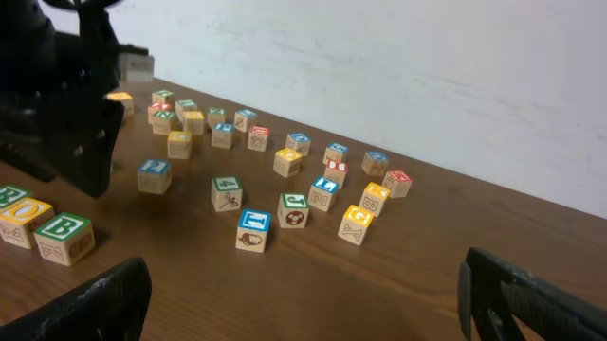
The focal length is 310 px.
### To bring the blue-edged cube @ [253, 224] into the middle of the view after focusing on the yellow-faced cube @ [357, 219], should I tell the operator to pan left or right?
Left.

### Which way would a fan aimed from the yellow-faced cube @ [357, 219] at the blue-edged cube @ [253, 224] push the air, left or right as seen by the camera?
Left.

